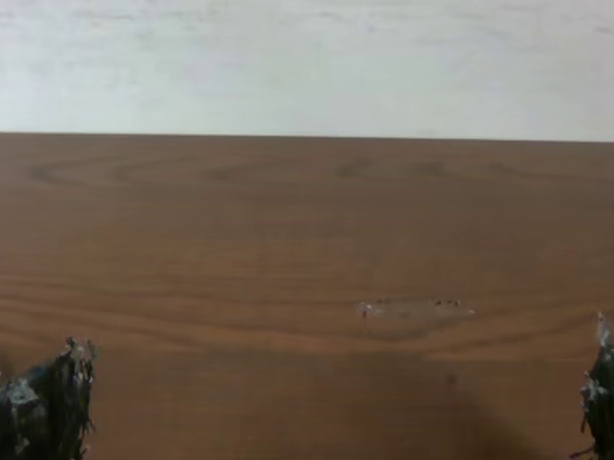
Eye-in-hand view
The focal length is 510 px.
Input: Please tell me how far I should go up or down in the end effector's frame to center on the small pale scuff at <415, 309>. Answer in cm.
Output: Down 13.9 centimetres.
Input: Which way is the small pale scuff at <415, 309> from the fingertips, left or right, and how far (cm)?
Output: Right 6.3 centimetres.
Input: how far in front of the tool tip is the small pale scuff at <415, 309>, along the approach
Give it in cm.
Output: 22.6 centimetres.
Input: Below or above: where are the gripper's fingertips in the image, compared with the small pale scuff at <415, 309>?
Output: Below.
